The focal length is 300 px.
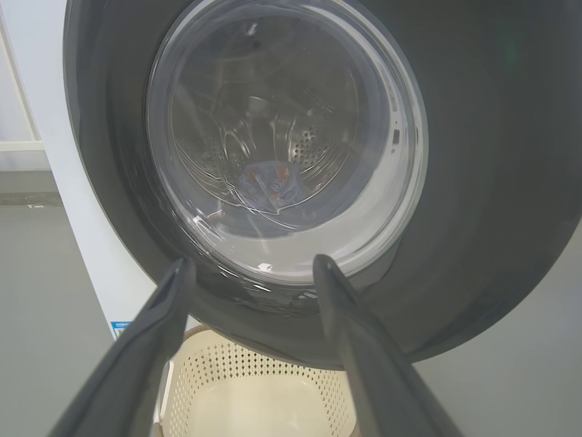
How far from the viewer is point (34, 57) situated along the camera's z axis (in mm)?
281

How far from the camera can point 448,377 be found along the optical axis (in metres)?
0.601

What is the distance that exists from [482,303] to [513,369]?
1.772ft

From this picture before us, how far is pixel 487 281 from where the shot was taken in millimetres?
241

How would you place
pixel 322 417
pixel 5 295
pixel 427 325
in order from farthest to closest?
pixel 5 295 > pixel 322 417 > pixel 427 325

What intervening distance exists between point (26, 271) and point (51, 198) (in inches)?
12.54

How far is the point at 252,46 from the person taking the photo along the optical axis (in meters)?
0.335

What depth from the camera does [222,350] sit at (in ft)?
1.715

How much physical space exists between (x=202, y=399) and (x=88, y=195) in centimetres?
40.3

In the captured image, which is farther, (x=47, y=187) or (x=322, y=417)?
(x=47, y=187)

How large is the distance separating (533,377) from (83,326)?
0.948m

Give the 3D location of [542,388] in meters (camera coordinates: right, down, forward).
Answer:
(0.483, 0.326, 0.592)

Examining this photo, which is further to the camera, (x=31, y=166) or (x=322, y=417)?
(x=31, y=166)

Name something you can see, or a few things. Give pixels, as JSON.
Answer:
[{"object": "round washing machine door", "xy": [481, 182]}]

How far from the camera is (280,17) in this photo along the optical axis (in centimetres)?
31.3

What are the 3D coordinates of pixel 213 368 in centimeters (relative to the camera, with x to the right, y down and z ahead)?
(-14.2, 27.4, 53.0)

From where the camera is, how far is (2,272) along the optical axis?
2.330 feet

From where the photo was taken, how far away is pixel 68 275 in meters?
0.733
